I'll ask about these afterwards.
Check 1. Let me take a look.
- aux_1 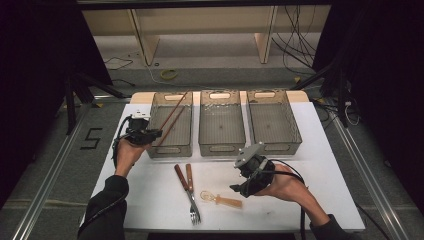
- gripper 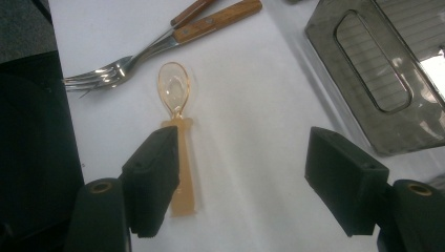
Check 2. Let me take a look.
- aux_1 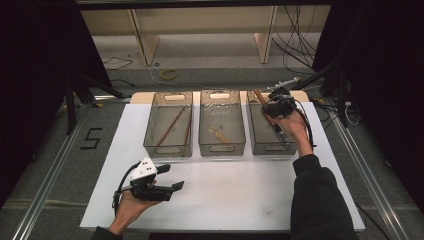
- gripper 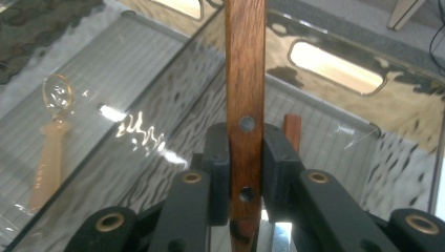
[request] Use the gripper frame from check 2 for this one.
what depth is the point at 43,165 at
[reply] Around 201 mm
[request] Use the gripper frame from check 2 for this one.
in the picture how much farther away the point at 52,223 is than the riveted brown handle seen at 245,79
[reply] Around 54 mm
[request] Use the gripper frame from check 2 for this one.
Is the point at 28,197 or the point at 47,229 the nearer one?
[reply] The point at 47,229
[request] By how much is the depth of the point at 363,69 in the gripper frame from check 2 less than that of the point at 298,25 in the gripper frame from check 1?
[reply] 48 mm
